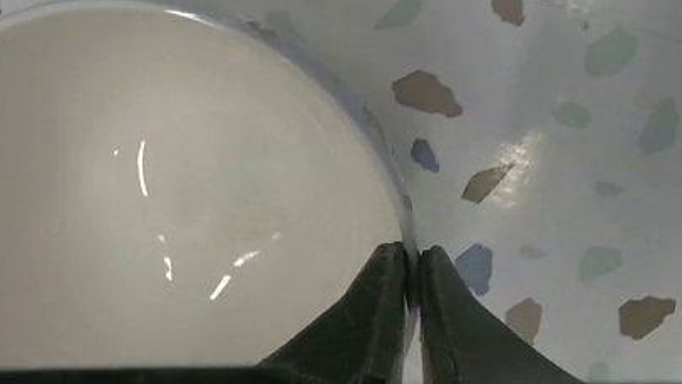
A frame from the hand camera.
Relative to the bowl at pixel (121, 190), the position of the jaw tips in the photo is lower.
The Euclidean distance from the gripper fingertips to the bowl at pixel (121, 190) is 8.8 cm.
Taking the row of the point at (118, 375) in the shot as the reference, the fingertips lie above it.
